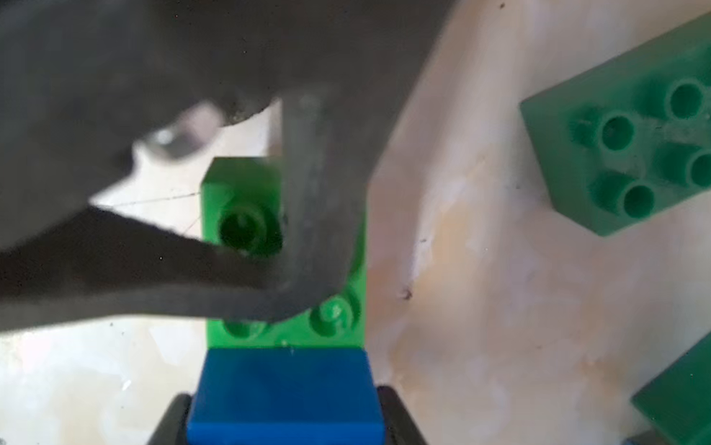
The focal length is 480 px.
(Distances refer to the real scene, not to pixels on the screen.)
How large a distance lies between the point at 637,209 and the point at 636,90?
0.084 feet

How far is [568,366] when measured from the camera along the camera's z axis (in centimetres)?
15.9

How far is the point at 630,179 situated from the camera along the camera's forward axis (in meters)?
0.118

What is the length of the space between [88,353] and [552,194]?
133mm

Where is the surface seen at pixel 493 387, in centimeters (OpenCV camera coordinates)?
(3.9, 4.3, 15.7)

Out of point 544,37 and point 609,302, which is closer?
point 544,37

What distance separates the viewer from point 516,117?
133 millimetres

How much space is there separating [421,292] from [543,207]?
0.131 ft

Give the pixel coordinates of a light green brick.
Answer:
(240, 230)

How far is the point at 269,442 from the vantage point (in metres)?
0.082

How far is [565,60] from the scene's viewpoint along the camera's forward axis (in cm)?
13.0

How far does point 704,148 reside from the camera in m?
0.119

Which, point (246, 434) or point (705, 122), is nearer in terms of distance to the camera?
point (246, 434)

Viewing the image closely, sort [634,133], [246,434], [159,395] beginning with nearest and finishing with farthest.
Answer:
[246,434] < [634,133] < [159,395]

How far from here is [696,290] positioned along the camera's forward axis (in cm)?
15.8

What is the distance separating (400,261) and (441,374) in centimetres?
3.5

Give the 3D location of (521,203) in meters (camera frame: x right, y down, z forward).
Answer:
(0.044, -0.006, 0.141)

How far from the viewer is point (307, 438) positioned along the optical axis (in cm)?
8.3
